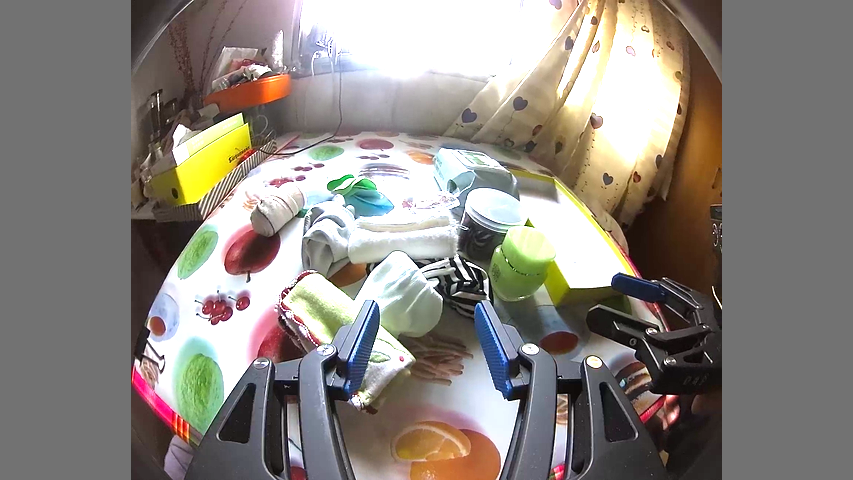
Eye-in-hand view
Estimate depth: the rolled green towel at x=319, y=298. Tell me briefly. 152 mm, roughly.
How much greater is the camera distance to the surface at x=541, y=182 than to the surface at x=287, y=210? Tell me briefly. The surface at x=541, y=182 is 169 mm farther back.
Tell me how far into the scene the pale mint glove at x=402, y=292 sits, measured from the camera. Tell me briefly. I'd estimate 157 mm.
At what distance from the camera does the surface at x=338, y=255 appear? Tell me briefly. Maybe 206 mm.
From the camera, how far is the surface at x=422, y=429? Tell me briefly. I'd say 122 mm.
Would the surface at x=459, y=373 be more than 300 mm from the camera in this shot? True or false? False.
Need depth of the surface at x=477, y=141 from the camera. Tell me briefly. I'd estimate 635 mm.
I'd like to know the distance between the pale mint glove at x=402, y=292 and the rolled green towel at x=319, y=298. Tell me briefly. That's roughly 62 mm.
